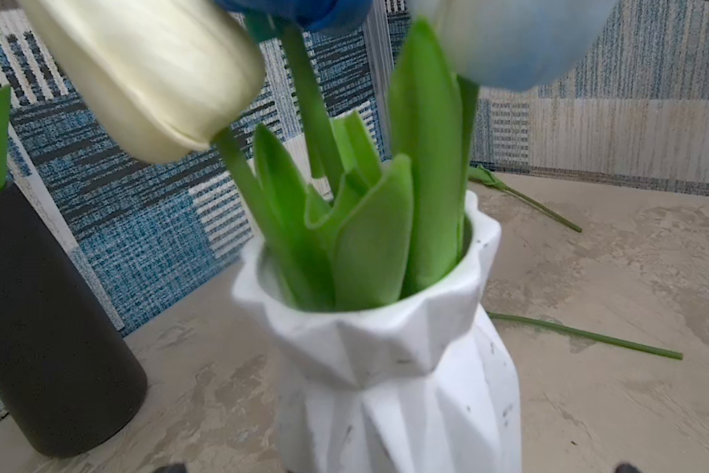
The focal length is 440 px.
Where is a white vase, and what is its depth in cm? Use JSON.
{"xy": [399, 440], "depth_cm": 10.8}
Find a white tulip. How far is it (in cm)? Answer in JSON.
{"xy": [159, 60], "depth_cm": 8.4}
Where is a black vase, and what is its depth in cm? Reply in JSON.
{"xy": [64, 372], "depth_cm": 35.9}
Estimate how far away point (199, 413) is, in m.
0.405
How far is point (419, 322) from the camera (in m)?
0.095
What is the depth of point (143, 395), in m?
0.427
